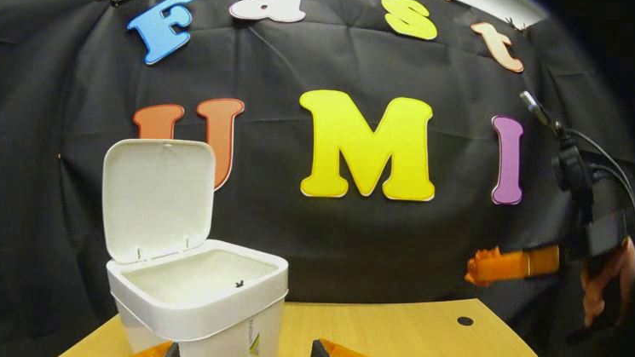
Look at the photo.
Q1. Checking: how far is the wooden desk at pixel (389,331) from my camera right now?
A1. Roughly 590 millimetres from the viewpoint.

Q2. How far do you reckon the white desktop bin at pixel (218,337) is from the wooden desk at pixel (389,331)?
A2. 532 millimetres

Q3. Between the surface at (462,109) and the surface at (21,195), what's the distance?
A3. I'd say 1306 millimetres.

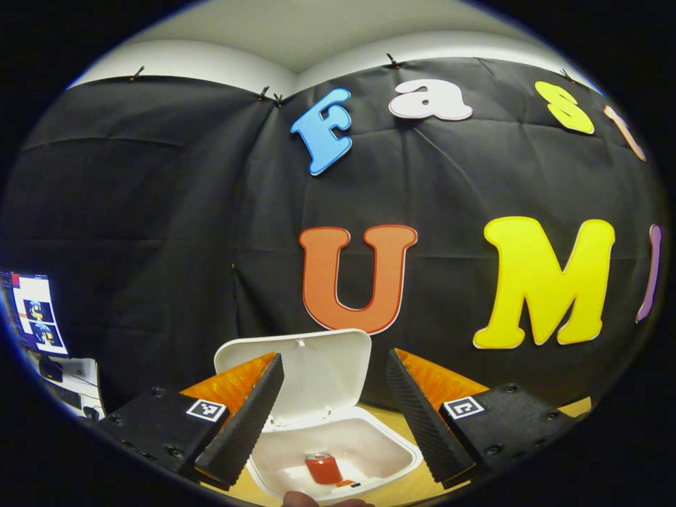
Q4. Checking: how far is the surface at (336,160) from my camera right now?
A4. Roughly 615 millimetres from the viewpoint.

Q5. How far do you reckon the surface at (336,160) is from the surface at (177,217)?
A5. 549 millimetres

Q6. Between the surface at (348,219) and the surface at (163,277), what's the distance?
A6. I'd say 621 millimetres.

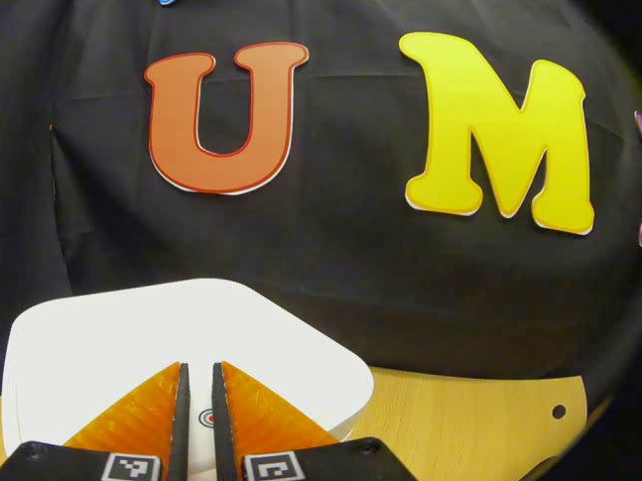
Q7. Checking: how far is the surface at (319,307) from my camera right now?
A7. Roughly 545 millimetres from the viewpoint.

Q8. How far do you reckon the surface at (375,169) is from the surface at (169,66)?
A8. 439 millimetres

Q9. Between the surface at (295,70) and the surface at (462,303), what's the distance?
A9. I'd say 503 millimetres.

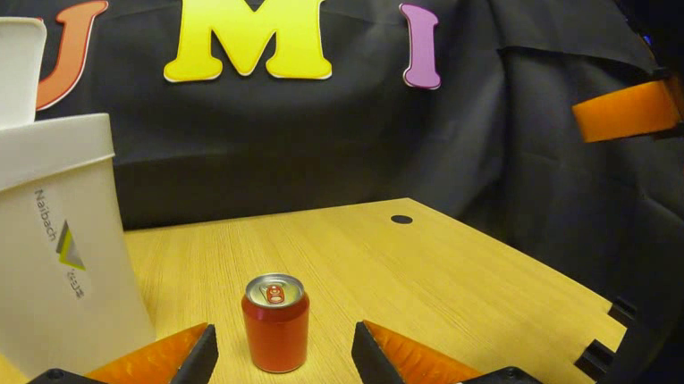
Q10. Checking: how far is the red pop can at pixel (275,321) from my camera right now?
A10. Roughly 210 millimetres from the viewpoint.

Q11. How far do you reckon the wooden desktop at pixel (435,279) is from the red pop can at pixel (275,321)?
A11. 310 millimetres

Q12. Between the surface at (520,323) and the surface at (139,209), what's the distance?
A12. I'd say 749 millimetres.

